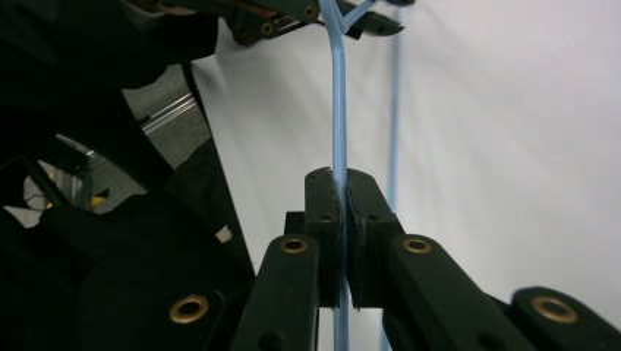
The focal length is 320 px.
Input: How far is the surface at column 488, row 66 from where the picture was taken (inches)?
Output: 9.3 in
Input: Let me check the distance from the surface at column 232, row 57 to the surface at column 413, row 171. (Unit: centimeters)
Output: 23.5 cm
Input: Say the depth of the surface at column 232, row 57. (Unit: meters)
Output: 0.342 m
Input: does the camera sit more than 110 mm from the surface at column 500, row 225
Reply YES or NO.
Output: YES
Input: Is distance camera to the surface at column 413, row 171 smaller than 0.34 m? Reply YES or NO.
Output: YES
